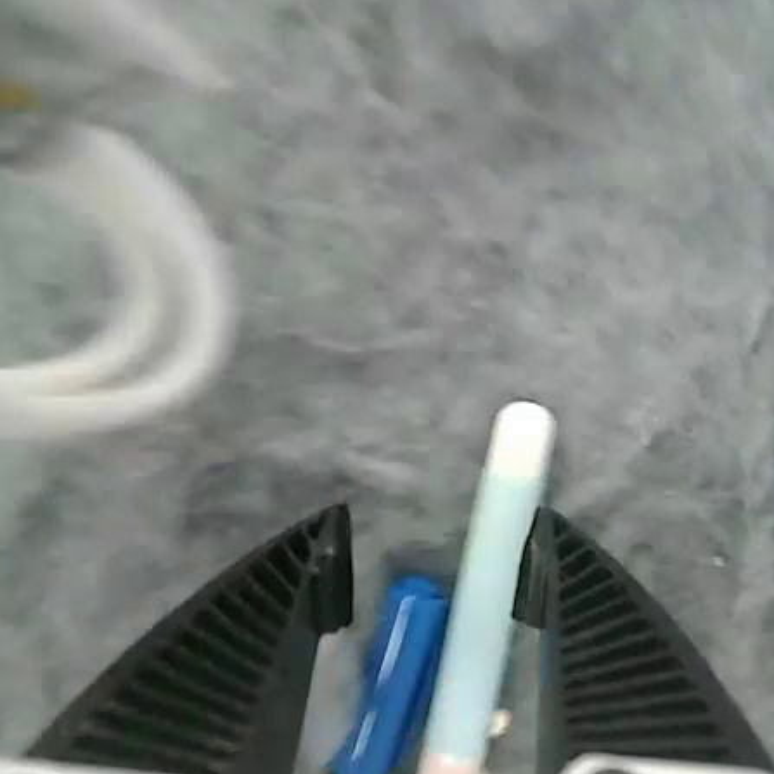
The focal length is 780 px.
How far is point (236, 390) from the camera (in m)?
0.172
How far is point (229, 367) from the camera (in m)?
0.172
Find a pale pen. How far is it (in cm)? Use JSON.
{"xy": [482, 580], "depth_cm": 16.0}
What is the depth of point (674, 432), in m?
0.163
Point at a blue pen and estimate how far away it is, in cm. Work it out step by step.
Pixel: (387, 693)
Edges: (359, 695), (424, 717)
Apparent size = √((424 − 359)² + (717 − 695)²) = 69 px
Actual size ≈ 1.5 cm
Depth = focal length × actual size / apparent size = 780 × 1.5 / 69 = 17.0 cm
